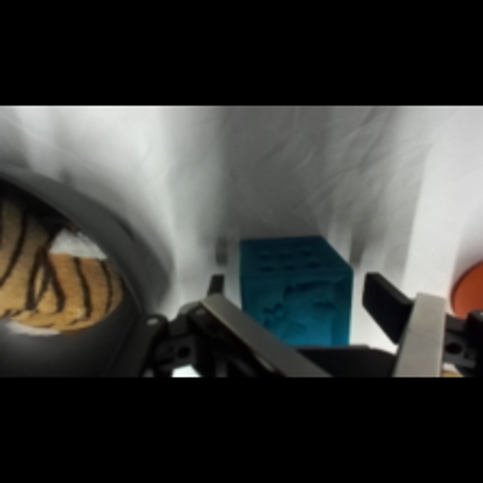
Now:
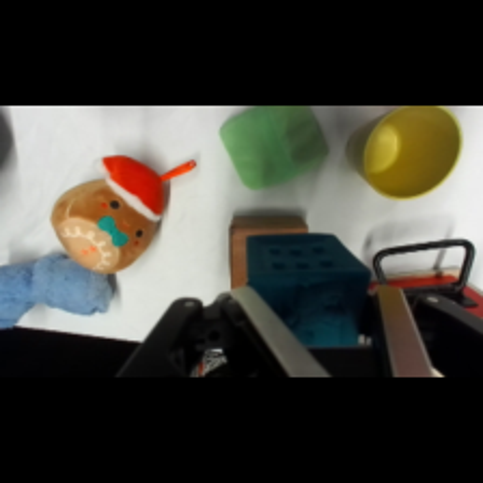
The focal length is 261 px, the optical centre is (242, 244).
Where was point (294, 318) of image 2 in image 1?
moved
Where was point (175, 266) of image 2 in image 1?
out of view
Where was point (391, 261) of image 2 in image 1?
out of view
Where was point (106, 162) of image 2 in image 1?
out of view
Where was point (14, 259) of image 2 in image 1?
out of view
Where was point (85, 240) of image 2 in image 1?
out of view
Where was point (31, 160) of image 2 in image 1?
out of view
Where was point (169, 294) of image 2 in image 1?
out of view
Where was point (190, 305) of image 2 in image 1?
on the gripper
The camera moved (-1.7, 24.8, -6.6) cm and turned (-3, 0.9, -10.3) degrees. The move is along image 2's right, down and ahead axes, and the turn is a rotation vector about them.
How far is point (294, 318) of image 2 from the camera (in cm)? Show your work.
Match in image 1: it moved, so can't triangulate
Depth ≈ 12.3 cm
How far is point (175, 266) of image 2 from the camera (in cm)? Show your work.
Match in image 1: out of view, so can't triangulate
Depth ≈ 35.7 cm
